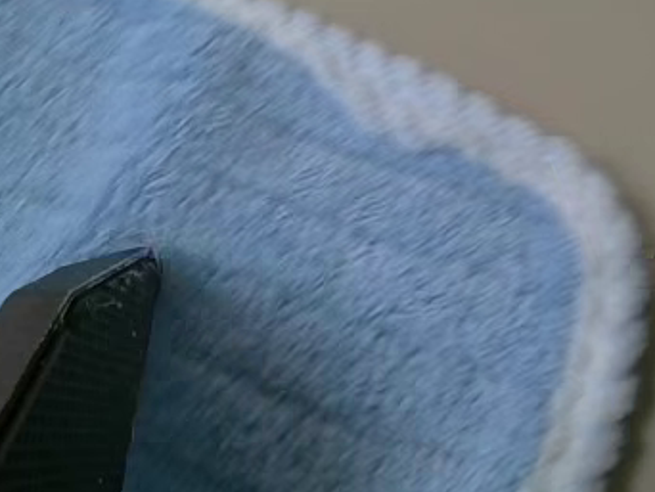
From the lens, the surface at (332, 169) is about 11 centimeters away.
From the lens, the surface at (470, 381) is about 9 centimeters away.
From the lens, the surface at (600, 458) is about 9 centimeters away.
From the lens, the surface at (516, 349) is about 10 centimeters away.
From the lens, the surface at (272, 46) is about 11 centimeters away.
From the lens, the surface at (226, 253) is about 10 centimeters away.
